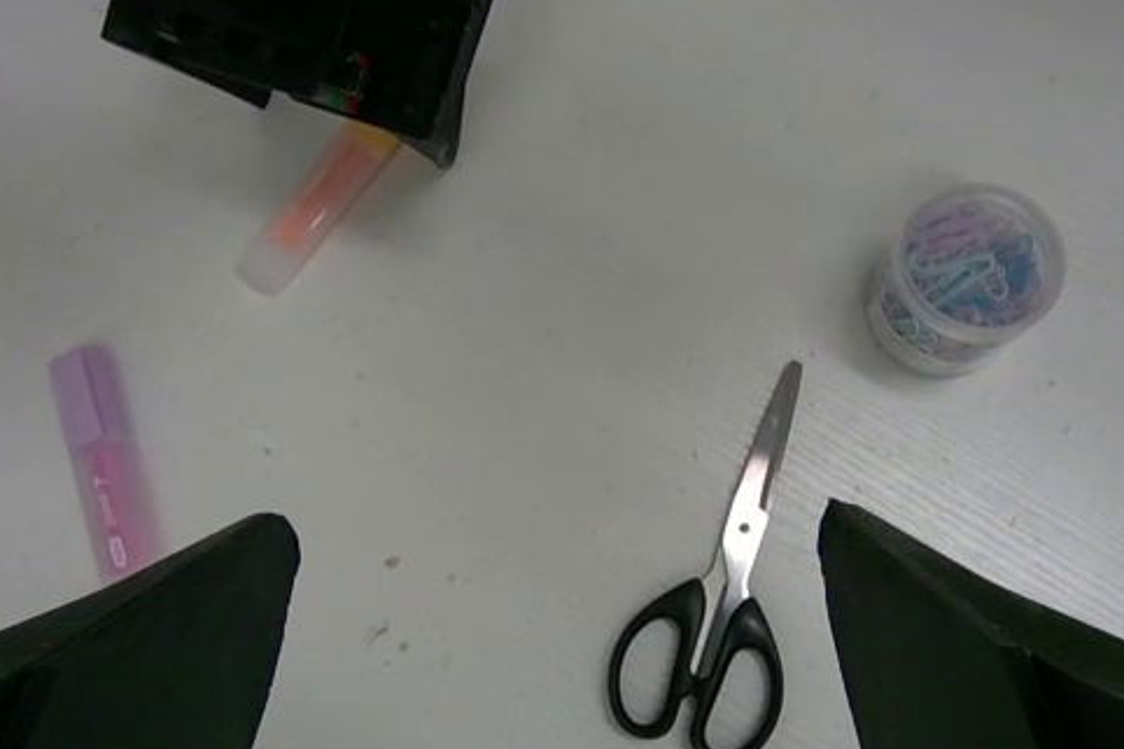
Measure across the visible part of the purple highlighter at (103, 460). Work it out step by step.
Physical span: about 2.4 cm
Opposite edges: (75, 468), (136, 452)
Span in pixels = sqrt((136 - 75)^2 + (468 - 452)^2) = 63 px
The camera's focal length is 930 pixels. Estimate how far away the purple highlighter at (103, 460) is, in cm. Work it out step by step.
Distance from the camera = focal length * physical span / span in pixels = 930 * 2.4 / 63 = 35.4 cm
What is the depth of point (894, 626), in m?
0.12
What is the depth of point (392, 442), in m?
0.37
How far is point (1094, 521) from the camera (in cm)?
34.9
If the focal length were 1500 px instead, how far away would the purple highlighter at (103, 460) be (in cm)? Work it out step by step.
Distance from the camera = focal length * physical span / span in pixels = 1500 * 2.4 / 63 = 57.1 cm
